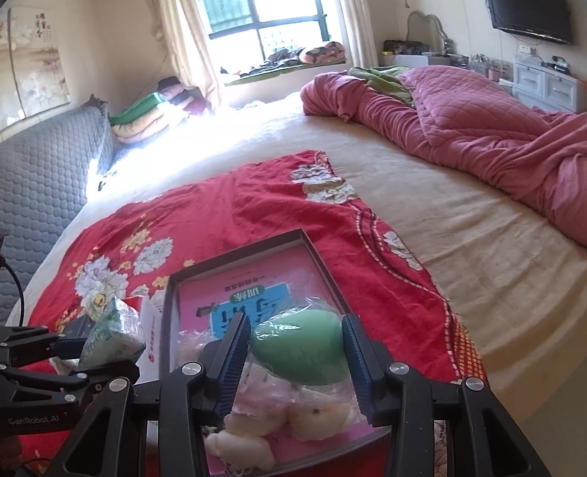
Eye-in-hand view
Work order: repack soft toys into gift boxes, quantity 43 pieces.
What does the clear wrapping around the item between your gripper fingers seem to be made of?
Thin clear plastic

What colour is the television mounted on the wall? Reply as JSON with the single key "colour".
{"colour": "black"}

how much deeper in the frame is the spot at (x=456, y=247) than the green egg-shaped soft toy at (x=303, y=349)
(in cm) Use a full sentence.
Relative to the green egg-shaped soft toy at (x=303, y=349), the spot at (x=456, y=247) is further back by 21.8 cm.

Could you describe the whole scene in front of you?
I'm looking at a bedroom with a wide bed platform, where a floral cloth is spread out with an open box of plastic-wrapped items on it. My gripper is around one of the wrapped items, above the box. Behind it are folded bedding, a rumpled quilt, a bright window with curtains and a wall-mounted screen.

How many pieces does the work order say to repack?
The work order says to repack 43 pieces.

how far away is the pink quilt at (x=491, y=126) from the camera in this shot
(in cm) Use a full sentence.
Seen from the camera, the pink quilt at (x=491, y=126) lies at a depth of 44.2 cm.

Depth check: is the spot at (x=274, y=249) in front of the spot at (x=482, y=318) from the camera's point of view?
no

Camera distance of the spot at (x=278, y=84), in cm? Use a full sentence.
The z-distance from the camera to the spot at (x=278, y=84) is 248.6 cm.

